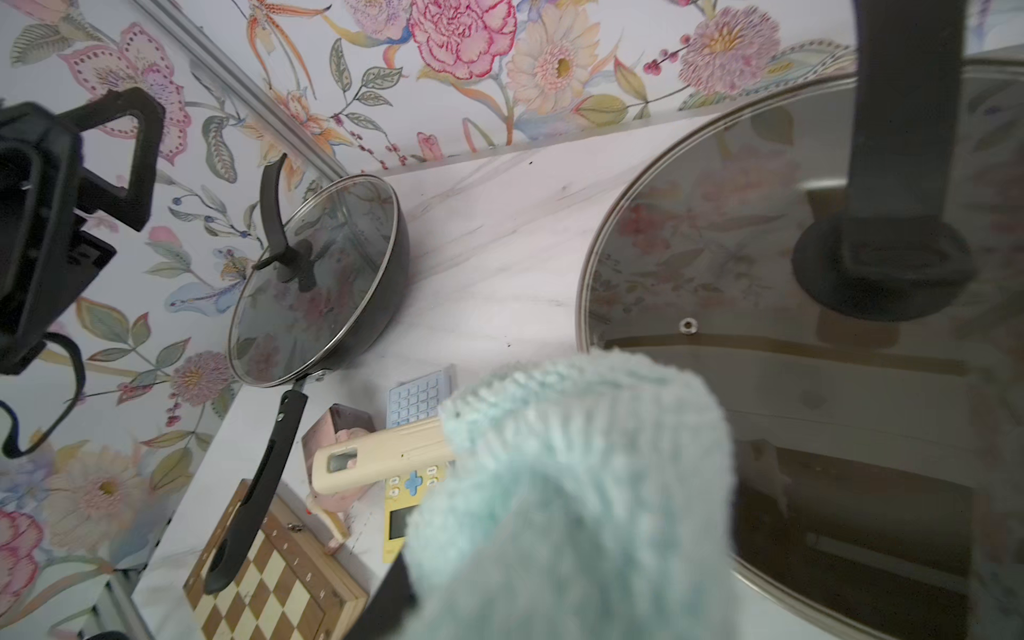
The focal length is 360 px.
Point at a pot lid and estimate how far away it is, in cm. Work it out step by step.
Location: (296, 310)
Opposite edges: (256, 385), (369, 176)
Span in pixels = √((369 - 256)² + (385 - 176)²) = 238 px
True span ≈ 30.2 cm
Depth = focal length · true span / span in pixels = 360 · 30.2 / 238 = 45.7 cm
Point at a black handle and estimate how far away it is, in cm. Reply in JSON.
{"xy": [229, 556], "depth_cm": 28.3}
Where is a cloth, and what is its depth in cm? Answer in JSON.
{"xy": [567, 538], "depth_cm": 7.0}
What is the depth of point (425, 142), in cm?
63.4
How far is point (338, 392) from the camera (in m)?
0.485
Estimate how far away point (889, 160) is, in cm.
15.6
